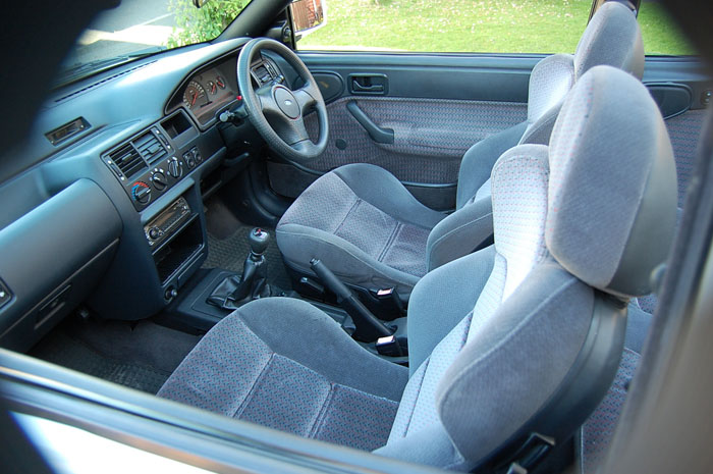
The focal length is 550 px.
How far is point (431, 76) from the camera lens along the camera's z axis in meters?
2.32

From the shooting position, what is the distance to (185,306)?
2.00 m

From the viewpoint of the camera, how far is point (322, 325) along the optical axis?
141 cm

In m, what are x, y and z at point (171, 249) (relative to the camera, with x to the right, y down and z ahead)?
(-0.70, 0.05, 2.07)

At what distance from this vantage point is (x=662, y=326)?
1.67 ft

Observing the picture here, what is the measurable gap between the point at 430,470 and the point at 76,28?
71 centimetres

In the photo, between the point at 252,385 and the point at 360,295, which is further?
the point at 360,295

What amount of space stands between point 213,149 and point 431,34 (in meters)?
1.24

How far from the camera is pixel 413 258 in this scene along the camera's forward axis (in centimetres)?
202

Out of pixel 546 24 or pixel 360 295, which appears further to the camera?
pixel 546 24

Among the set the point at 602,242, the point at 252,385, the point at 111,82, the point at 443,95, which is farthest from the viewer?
the point at 443,95

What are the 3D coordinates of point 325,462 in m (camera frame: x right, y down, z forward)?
(-0.04, 0.27, 0.66)

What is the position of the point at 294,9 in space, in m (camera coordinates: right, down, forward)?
(-0.28, -1.03, 2.51)

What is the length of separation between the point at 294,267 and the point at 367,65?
991 mm

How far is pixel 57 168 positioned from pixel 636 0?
1.97 meters

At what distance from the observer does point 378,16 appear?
9.07 ft

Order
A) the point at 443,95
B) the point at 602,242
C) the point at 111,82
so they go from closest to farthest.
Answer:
1. the point at 602,242
2. the point at 111,82
3. the point at 443,95

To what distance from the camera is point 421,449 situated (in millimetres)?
817

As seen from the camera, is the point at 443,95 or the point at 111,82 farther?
the point at 443,95

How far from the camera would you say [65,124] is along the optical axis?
1660mm

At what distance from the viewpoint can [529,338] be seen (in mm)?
668

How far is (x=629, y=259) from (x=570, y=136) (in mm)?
171

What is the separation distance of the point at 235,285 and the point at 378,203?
2.11 feet
